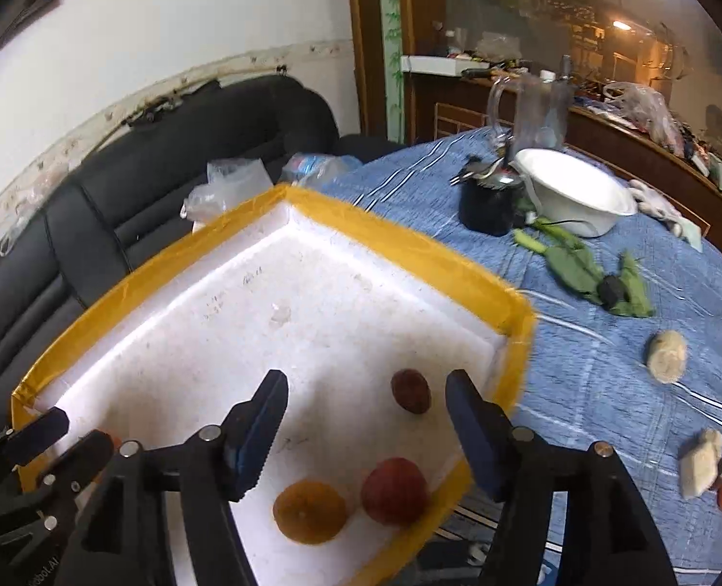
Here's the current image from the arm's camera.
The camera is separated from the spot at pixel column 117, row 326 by 0.170 metres.
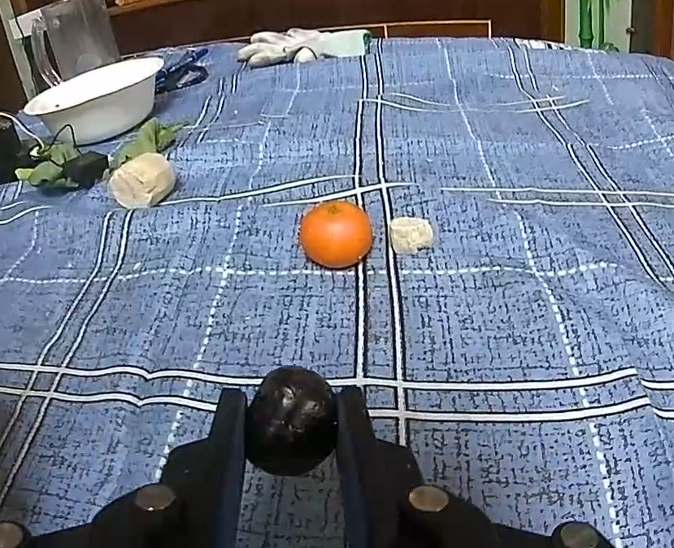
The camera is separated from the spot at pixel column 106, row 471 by 0.163 metres.
